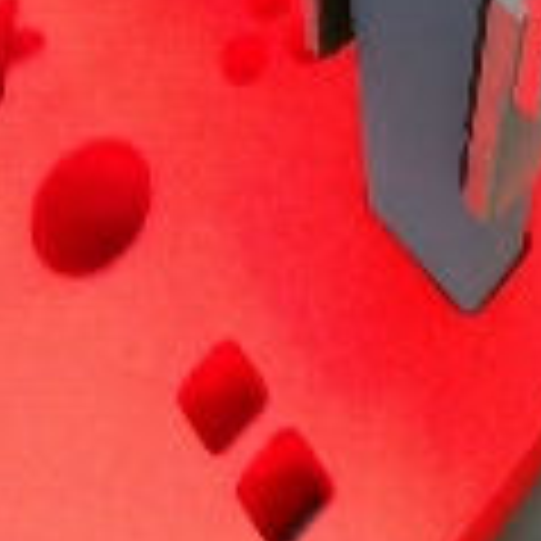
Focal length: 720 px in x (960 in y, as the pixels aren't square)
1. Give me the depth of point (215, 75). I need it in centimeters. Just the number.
22.3
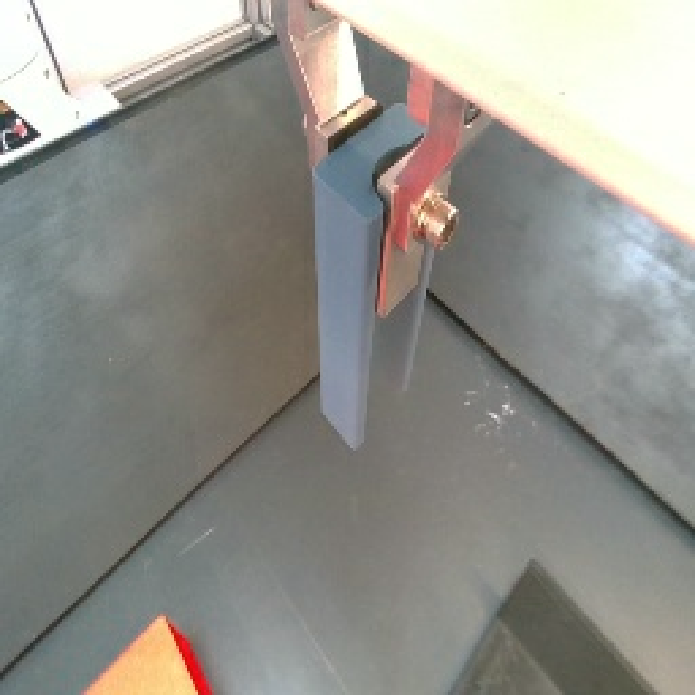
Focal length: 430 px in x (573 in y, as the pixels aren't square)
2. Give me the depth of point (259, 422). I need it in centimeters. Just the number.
36.6
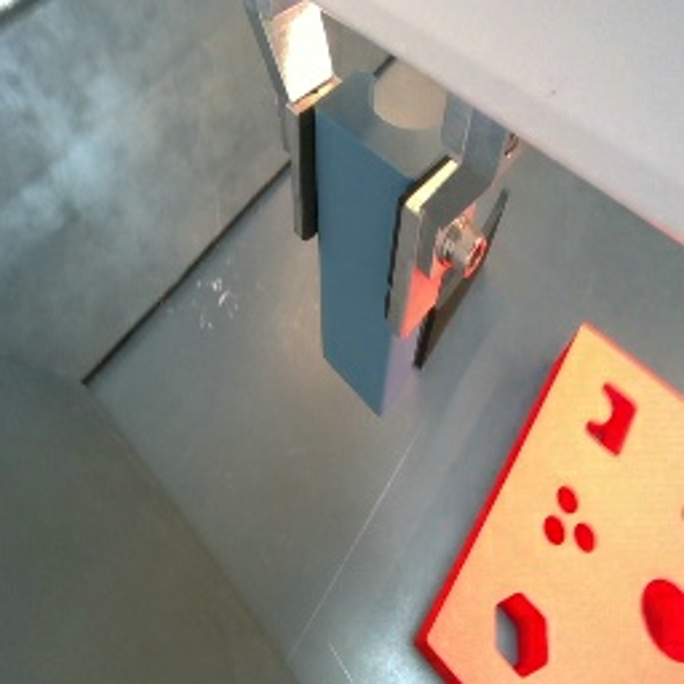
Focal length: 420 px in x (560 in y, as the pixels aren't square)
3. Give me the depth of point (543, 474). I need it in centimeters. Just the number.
29.5
